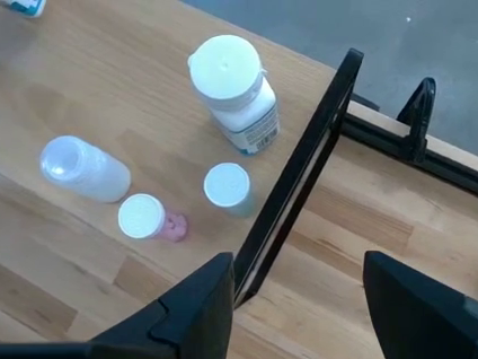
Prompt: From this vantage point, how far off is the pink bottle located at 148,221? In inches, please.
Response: about 8.3 in

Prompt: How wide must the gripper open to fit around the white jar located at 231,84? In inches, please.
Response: about 1.4 in

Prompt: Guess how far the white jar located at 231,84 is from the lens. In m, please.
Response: about 0.198 m

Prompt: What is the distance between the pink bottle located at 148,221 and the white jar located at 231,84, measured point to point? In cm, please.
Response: about 9.1 cm

